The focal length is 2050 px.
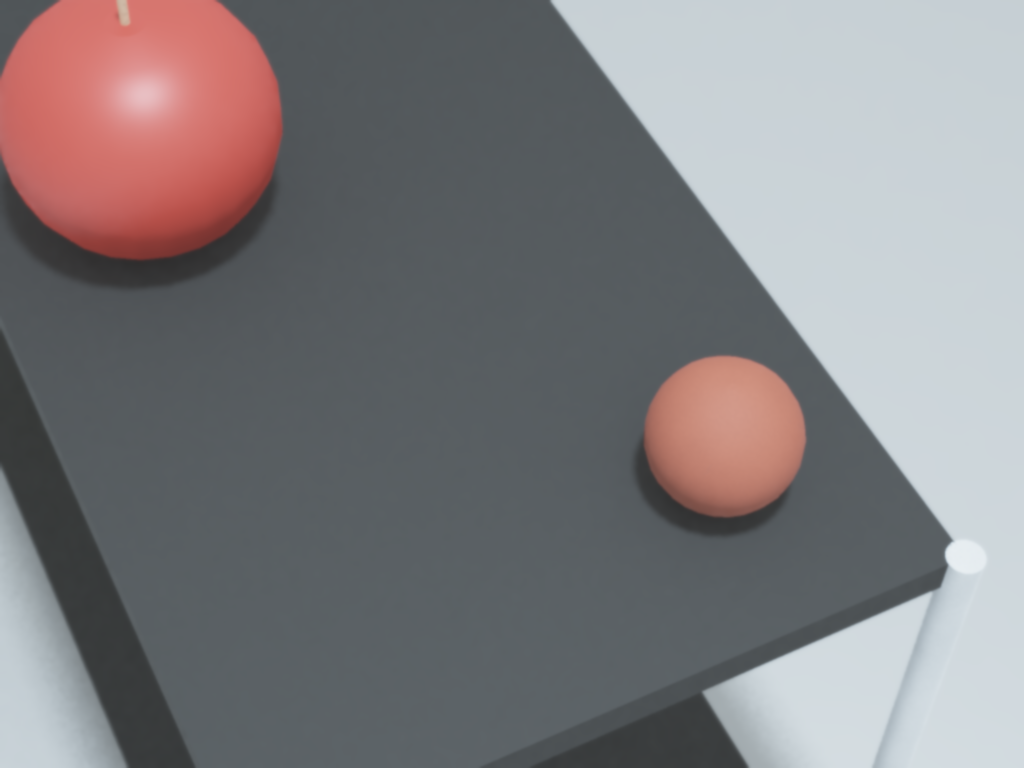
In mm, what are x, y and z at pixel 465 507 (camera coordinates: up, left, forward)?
(-31, 12, 519)

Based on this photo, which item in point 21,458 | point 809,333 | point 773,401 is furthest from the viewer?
point 809,333

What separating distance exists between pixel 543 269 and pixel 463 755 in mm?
152

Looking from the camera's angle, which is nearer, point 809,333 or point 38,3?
point 38,3

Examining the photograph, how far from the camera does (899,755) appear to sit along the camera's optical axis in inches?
23.04

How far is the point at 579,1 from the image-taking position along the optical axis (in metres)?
0.971

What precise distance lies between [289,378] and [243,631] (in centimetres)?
7.8

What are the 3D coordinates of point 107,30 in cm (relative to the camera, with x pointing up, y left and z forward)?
(9.0, 10.3, 52.3)

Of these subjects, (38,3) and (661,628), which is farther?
(38,3)

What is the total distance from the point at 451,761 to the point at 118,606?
300 mm

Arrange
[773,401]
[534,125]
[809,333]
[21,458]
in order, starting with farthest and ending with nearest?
[809,333]
[21,458]
[534,125]
[773,401]

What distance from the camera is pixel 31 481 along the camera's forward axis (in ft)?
2.554

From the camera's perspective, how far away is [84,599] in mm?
747

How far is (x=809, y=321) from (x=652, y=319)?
30.5 centimetres

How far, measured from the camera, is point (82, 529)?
0.766 metres

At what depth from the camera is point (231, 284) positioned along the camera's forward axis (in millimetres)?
563

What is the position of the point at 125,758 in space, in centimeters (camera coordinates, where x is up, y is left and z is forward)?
(-12.9, 13.3, 70.8)

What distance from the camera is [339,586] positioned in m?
0.504

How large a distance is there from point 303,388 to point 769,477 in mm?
128

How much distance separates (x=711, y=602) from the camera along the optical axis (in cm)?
50.4

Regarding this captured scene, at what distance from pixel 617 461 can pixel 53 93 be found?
0.171 m

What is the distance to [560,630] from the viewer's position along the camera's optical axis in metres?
0.498

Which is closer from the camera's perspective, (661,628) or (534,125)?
(661,628)
